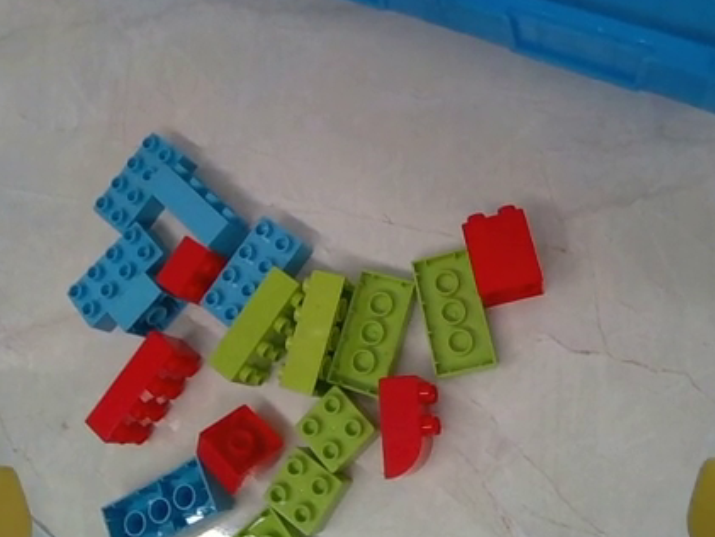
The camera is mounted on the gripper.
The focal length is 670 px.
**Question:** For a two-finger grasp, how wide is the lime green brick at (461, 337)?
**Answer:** Probably around 3.1 centimeters.

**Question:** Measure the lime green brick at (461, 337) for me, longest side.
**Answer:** close to 6.3 centimeters

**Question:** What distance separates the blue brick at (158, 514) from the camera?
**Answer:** Depth: 35.7 centimeters.

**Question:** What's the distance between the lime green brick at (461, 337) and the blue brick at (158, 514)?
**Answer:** About 18.8 centimeters, straight-line.

